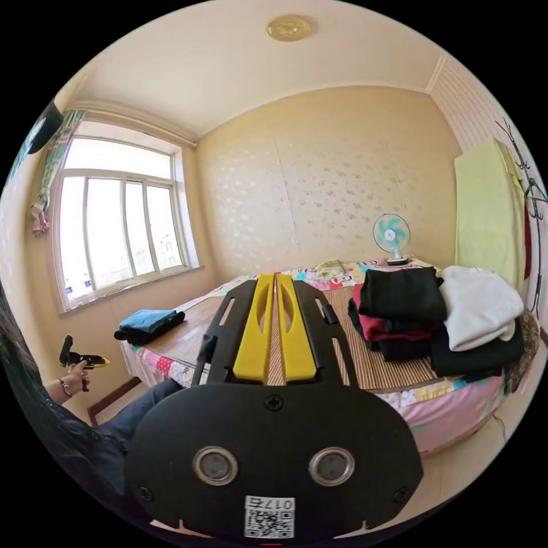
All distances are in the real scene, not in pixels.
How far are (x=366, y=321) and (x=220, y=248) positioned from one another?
2053mm

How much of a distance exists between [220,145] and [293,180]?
1.262 meters

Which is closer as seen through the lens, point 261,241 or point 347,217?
point 347,217

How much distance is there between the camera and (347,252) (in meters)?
1.538

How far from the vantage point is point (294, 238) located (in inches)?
67.52

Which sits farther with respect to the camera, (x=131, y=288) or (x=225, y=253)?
(x=225, y=253)

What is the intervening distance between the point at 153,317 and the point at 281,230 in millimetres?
1474

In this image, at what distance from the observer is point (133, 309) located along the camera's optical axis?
1.135m

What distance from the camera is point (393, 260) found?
3.793 feet

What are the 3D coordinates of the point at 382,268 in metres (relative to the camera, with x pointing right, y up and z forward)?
(0.935, 0.100, 1.162)

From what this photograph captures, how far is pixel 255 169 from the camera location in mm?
1667

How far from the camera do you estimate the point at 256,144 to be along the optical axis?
61.91 inches

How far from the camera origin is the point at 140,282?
1285 millimetres

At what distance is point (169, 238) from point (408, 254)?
275.7 centimetres

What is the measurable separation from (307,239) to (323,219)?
27.6cm

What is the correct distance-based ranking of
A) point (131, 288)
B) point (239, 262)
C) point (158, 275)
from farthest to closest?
point (239, 262) → point (158, 275) → point (131, 288)

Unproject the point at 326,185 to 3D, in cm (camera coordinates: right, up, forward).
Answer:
(57.2, 97.4, 144.5)

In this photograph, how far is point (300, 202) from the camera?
5.224ft

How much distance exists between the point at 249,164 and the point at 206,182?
2.327 feet

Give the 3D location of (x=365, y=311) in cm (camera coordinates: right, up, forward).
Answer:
(24.5, -8.2, 37.3)

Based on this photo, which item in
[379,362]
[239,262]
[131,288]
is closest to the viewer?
[379,362]

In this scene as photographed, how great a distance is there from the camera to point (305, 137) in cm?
136.1

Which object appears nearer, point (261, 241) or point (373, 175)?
point (373, 175)
